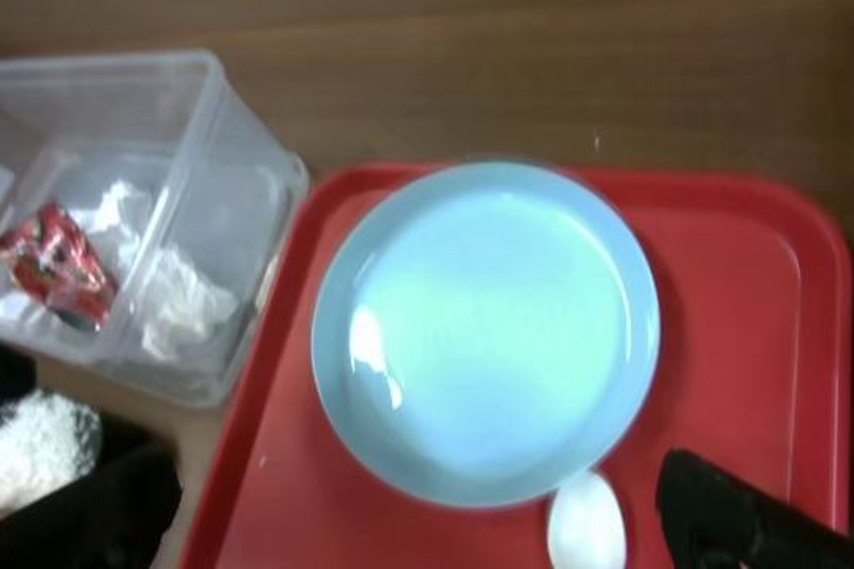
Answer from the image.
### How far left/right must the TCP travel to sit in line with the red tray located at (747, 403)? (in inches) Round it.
right by 6

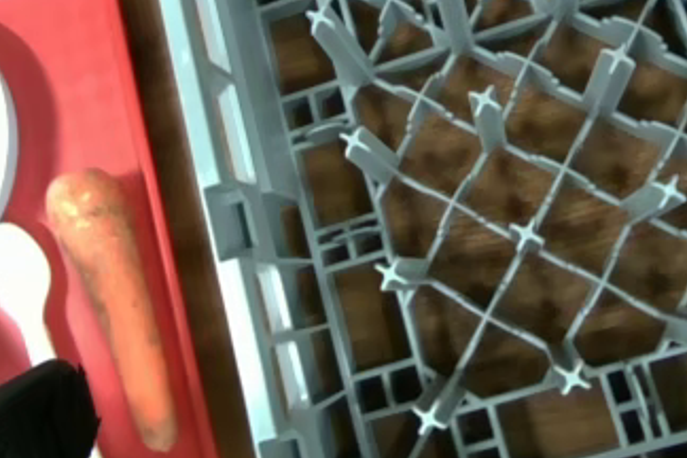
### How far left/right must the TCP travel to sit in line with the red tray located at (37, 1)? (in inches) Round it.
left by 9

